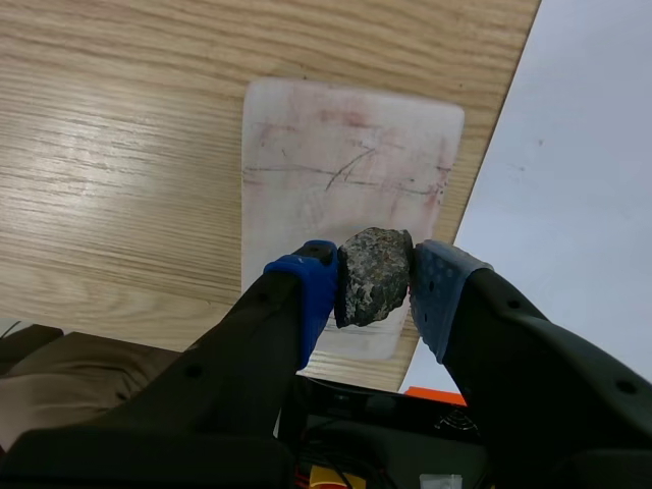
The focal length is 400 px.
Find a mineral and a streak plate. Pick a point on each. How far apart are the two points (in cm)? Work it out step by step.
Mineral: pixel (375, 274), depth ≈ 12.4 cm
Streak plate: pixel (347, 162), depth ≈ 11.2 cm
Gap across the image ≈ 3.3 cm
Depth gap = 12.4 - 11.2 = 1.2 cm
Distance = √(gap across the image² + depth gap²) = √(3.3² + 1.2²) = 3.5 cm
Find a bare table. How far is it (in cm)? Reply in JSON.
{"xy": [112, 154], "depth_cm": 13.2}
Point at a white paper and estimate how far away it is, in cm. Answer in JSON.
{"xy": [571, 154], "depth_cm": 11.6}
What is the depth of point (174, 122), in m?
0.12
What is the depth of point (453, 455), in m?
0.42
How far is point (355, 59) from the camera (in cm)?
10.9
